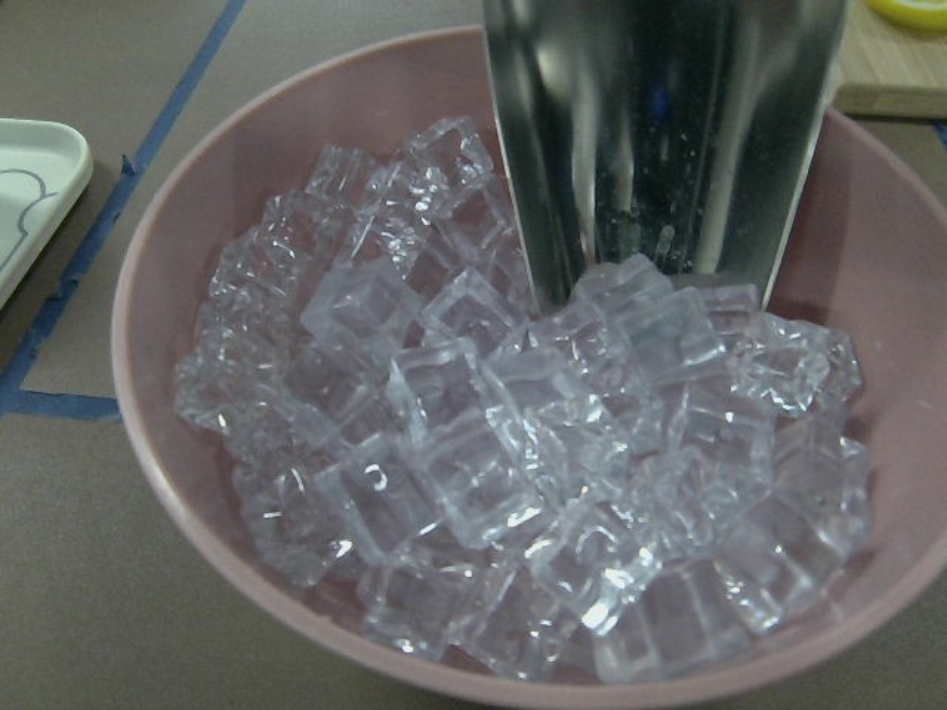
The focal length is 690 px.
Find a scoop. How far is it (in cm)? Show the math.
Pixel: (659, 122)
Endpoints: (503, 156), (811, 156)
Size in pixels = 811 - 503 = 308 px
True size: about 8.4 cm
Distance = focal length * true size / size in pixels = 690 * 8.4 / 308 = 18.8 cm
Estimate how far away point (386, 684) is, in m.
0.199
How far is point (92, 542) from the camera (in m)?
0.223
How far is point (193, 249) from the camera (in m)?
0.185
